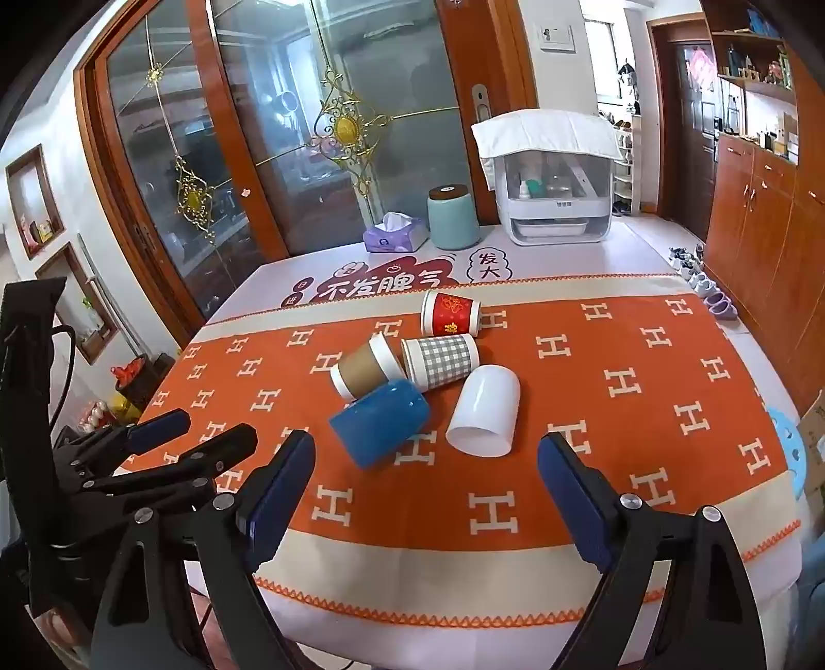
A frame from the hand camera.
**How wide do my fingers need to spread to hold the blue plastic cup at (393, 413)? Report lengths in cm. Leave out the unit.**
7.1

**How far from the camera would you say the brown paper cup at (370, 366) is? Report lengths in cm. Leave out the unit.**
39.6

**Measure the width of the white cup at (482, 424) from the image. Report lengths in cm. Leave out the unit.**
6.5

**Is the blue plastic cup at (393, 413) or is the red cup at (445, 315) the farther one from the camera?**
red cup

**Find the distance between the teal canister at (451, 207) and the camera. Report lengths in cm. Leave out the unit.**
64.5

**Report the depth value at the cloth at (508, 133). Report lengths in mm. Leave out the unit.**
497

